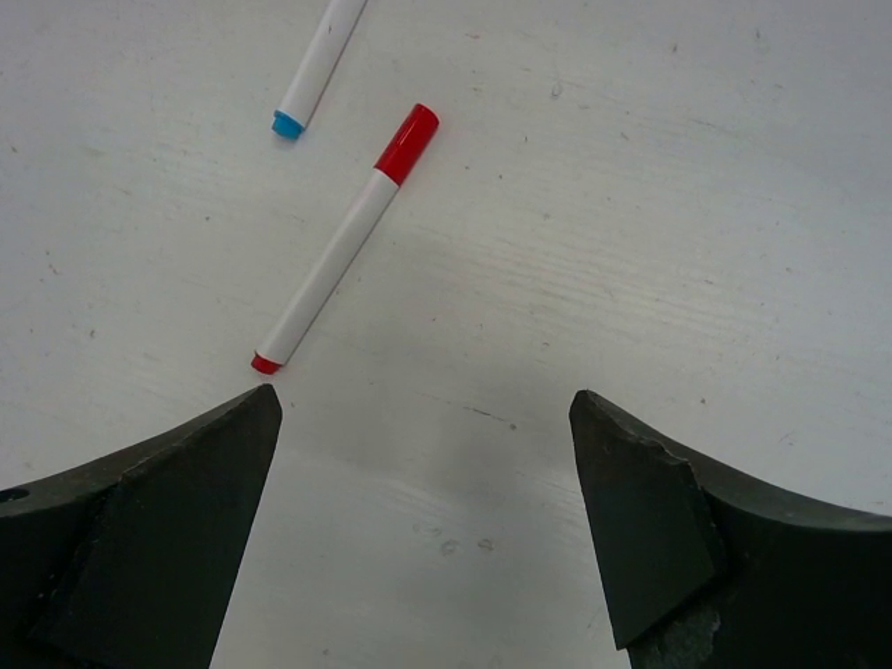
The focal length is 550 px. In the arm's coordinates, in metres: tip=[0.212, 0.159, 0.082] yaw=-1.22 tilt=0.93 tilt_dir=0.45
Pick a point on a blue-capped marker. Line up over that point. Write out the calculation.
Blue-capped marker: pixel (296, 110)
Spot straight below the gripper: (452, 390)
Offset right in the image: about -0.062 m
Offset up in the image: about 0.111 m
Image right, in the arm's axes = (cos(yaw), sin(yaw)) = (cos(-1.22), sin(-1.22)) = (0.344, -0.939)
Image up, in the arm's axes = (-sin(yaw), cos(yaw)) = (0.939, 0.344)
Move = offset right * image right + offset up * image up = -0.062 * (0.344, -0.939) + 0.111 * (0.939, 0.344) = (0.083, 0.096) m
Goal = tip + move = (0.212, 0.159) + (0.083, 0.096) = (0.295, 0.255) m
Length of the move = sqrt(0.083^2 + 0.096^2) = 0.127 m
Lined up to begin with (within 0.02 m)? 0.127 >= 0.02, so no
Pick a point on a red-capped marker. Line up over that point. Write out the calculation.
Red-capped marker: pixel (416, 131)
Spot straight below the gripper: (452, 390)
Offset right in the image: about -0.014 m
Offset up in the image: about 0.101 m
Image right, in the arm's axes = (cos(yaw), sin(yaw)) = (cos(-1.22), sin(-1.22)) = (0.344, -0.939)
Image up, in the arm's axes = (-sin(yaw), cos(yaw)) = (0.939, 0.344)
Move = offset right * image right + offset up * image up = -0.014 * (0.344, -0.939) + 0.101 * (0.939, 0.344) = (0.090, 0.048) m
Goal = tip + move = (0.212, 0.159) + (0.090, 0.048) = (0.302, 0.207) m
Length of the move = sqrt(0.090^2 + 0.048^2) = 0.102 m
Lined up to begin with (within 0.02 m)? 0.102 >= 0.02, so no
